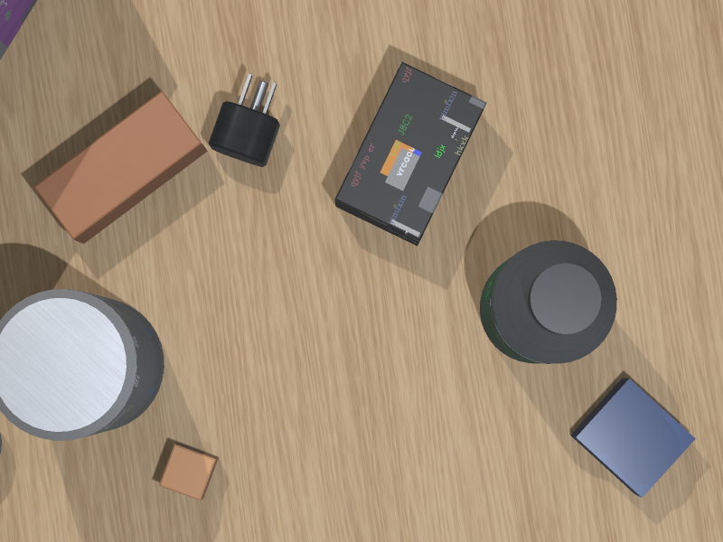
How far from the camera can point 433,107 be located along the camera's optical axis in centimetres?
89.9

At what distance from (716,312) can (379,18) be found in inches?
8.80

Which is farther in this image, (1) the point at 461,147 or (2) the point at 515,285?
(1) the point at 461,147

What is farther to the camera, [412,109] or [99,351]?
[412,109]

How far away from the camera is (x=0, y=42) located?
926mm

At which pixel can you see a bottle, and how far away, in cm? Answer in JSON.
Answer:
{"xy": [549, 303], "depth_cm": 79.5}

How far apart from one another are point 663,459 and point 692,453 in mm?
32

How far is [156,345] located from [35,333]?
4.08 inches

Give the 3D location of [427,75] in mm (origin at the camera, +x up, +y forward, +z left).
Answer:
(93, 900, -31)

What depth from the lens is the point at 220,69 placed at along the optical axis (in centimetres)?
94.4

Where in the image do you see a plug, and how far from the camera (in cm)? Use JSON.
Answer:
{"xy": [246, 127], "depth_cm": 91.0}

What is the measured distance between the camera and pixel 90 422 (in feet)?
2.671

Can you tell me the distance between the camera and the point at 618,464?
0.909 metres

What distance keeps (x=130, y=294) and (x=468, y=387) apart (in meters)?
0.175

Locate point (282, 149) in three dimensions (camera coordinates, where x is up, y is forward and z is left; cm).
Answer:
(6.1, 94.2, 4.0)

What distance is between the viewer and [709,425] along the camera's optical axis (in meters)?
0.935

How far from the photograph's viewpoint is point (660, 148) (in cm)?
94.2

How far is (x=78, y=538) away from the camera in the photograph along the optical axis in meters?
0.933
